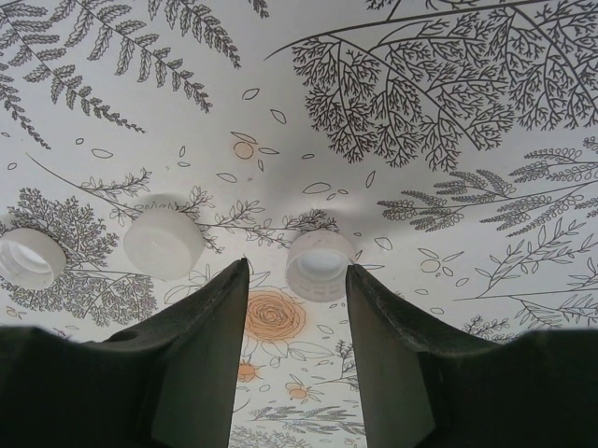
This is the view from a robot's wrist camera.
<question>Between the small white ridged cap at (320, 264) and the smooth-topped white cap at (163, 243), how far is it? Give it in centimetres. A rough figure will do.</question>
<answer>About 7 cm.</answer>
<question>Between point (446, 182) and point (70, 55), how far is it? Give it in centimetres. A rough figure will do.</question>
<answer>About 14 cm.</answer>
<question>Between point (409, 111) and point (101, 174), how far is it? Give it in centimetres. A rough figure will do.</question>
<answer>About 12 cm.</answer>
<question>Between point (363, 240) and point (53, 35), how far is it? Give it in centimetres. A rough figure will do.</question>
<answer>About 14 cm.</answer>
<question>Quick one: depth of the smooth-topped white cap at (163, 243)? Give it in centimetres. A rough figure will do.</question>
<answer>About 15 cm.</answer>
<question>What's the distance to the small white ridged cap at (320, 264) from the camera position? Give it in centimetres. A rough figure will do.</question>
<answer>About 16 cm.</answer>
